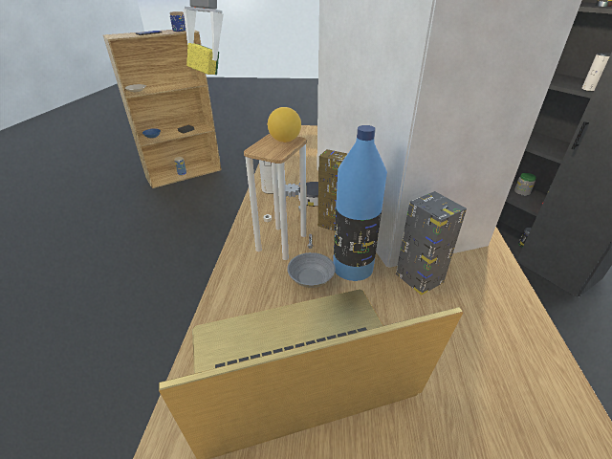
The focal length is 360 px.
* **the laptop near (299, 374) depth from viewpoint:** 39 centimetres
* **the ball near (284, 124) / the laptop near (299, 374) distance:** 45 centimetres
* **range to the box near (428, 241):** 64 centimetres
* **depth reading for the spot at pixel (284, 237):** 76 centimetres
